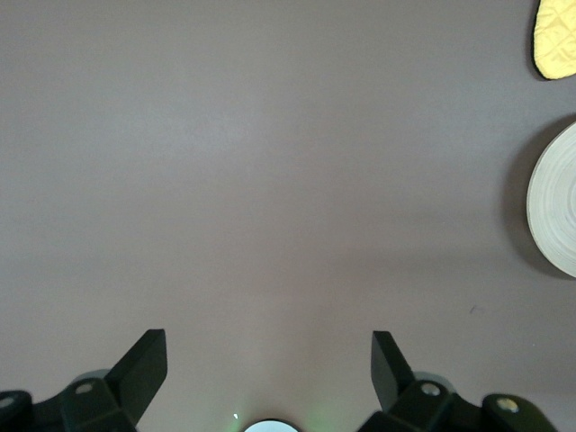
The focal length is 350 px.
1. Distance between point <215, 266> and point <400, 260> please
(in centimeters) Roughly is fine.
Roughly 35 centimeters.
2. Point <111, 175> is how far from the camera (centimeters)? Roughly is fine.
About 65 centimeters.
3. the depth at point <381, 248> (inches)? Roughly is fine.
Somewhere near 25 inches.
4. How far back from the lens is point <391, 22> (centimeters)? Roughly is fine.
Approximately 58 centimeters.
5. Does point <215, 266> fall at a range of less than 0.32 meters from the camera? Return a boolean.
False
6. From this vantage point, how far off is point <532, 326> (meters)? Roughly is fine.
Maybe 0.66 meters.
